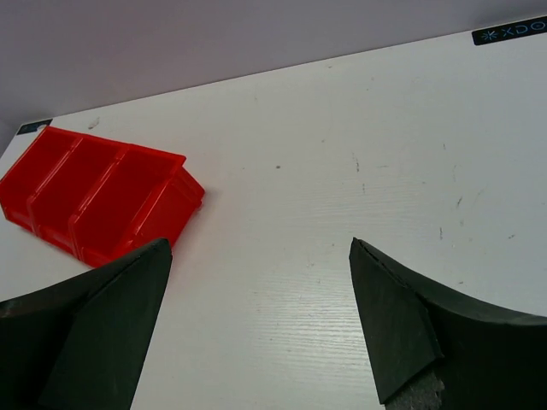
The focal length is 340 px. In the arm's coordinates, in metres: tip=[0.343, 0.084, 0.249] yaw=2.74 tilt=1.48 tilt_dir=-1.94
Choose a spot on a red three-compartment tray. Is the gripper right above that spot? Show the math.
Red three-compartment tray: pixel (97, 196)
Going straight down, the gripper lands at: (346, 349)
Offset right in the image ≈ -0.310 m
Offset up in the image ≈ 0.202 m
Image right, in the arm's axes = (cos(yaw), sin(yaw)) = (cos(2.74), sin(2.74)) = (-0.920, 0.391)
Image up, in the arm's axes = (-sin(yaw), cos(yaw)) = (-0.391, -0.920)
Move = offset right × image right + offset up × image up = -0.310 × (-0.920, 0.391) + 0.202 × (-0.391, -0.920) = (0.206, -0.307) m
Target = tip + move = (0.343, 0.084) + (0.206, -0.307) = (0.549, -0.223) m
Length of the move = √(0.206² + (-0.307)²) = 0.370 m
Lined up (within 0.02 m)? 0.370 ≥ 0.02, so no
